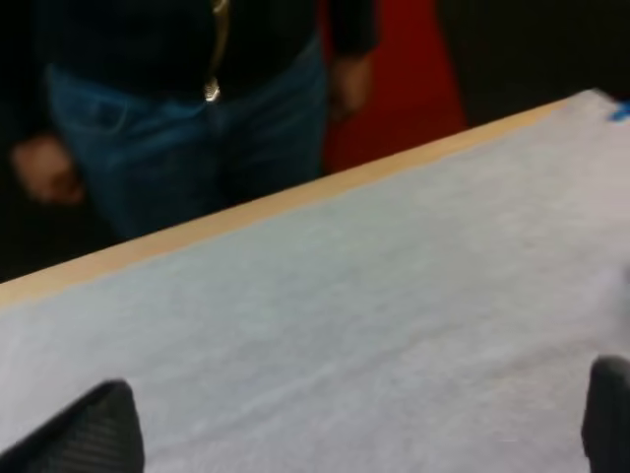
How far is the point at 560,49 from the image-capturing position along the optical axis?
46.46 inches

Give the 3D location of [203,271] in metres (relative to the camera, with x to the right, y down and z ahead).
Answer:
(-0.144, 0.028, 0.696)

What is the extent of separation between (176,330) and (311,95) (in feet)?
1.175

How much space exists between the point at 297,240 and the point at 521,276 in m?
0.258

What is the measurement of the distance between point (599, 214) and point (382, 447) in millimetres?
399

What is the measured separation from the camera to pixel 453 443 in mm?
505

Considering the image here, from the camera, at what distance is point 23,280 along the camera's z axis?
0.712 m

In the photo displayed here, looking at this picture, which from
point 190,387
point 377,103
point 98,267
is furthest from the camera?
point 377,103

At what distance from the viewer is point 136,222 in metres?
0.833

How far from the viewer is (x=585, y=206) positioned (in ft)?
2.367

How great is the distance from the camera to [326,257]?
693 mm

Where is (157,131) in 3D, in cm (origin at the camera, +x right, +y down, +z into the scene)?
(-20.8, -14.2, 73.8)

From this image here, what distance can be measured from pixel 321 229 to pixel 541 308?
270mm

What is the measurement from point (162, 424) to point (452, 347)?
10.98 inches

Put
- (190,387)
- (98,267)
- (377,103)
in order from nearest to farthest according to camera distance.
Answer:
(190,387) < (98,267) < (377,103)

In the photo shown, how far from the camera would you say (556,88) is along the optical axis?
1.230 metres

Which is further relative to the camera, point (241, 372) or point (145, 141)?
point (145, 141)

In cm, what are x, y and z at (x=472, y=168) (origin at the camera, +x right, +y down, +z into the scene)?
(19.3, -10.4, 79.9)

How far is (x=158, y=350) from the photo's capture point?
0.612 meters

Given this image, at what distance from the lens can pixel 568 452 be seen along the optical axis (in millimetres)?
490

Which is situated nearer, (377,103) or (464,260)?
(464,260)

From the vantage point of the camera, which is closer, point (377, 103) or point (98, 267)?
point (98, 267)

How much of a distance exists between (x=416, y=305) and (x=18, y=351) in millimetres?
418
